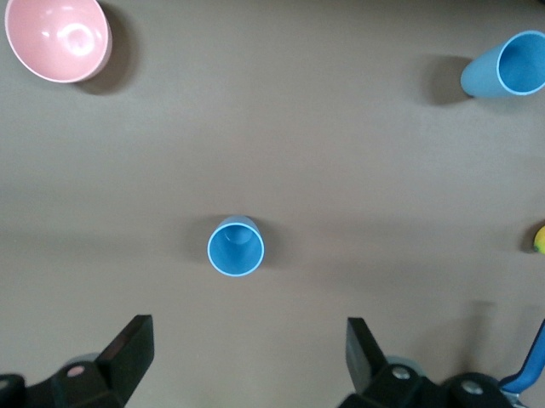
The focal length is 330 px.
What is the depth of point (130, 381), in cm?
12.7
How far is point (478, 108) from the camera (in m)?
0.531
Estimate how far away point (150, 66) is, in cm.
50.6
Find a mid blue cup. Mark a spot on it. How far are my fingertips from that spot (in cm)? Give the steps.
Where the fingertips would meet: at (252, 325), depth: about 16.4 cm
Mid blue cup: at (236, 246), depth: about 54.9 cm
Ahead = object depth - fingertip depth = 54.9 - 16.4 = 38.5 cm
Right of the fingertips: about -5.3 cm
Down from the fingertips: about 0.9 cm
Straight-line distance = sqrt(ahead^2 + right^2 + down^2) = sqrt(38.5^2 + (-5.3)^2 + 0.9^2) = 38.9 cm
